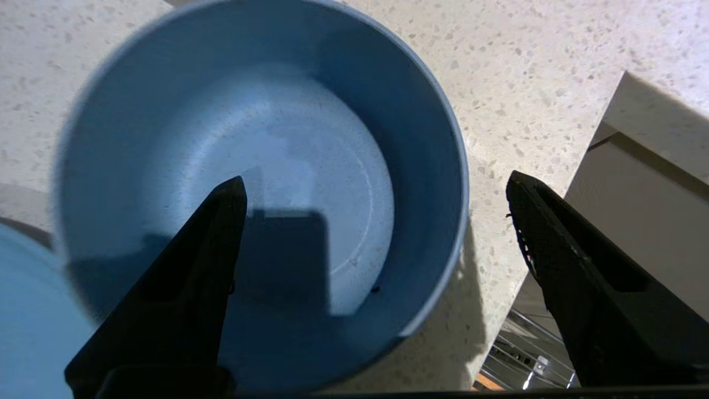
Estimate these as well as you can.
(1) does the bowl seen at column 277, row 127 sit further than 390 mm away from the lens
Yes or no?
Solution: No
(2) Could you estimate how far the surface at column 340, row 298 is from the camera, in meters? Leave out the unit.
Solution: 0.160
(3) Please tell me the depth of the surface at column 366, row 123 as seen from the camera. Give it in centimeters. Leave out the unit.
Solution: 16.8
